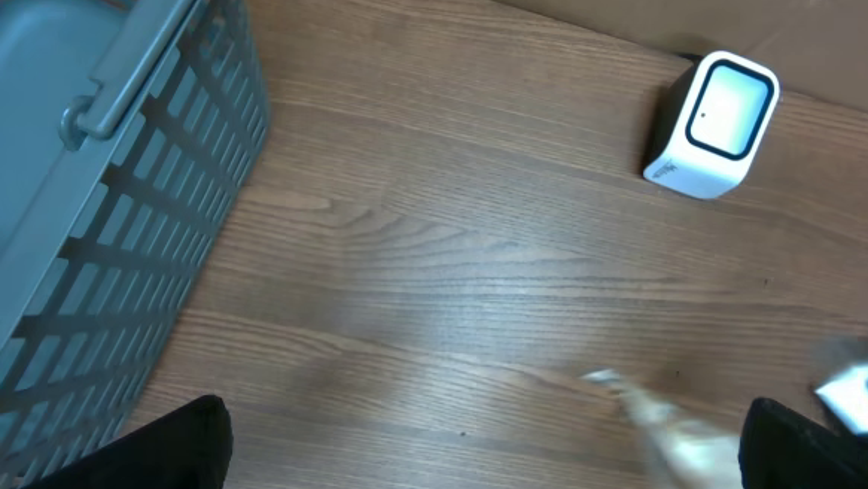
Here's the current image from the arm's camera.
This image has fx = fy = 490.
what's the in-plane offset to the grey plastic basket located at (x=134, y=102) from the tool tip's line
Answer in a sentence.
The end effector points straight at the grey plastic basket located at (x=134, y=102) after shifting 138 mm left and 42 mm up.
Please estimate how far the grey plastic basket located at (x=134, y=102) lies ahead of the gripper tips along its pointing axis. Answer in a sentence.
The fingertips would come level with the grey plastic basket located at (x=134, y=102) after a forward move of 128 mm.
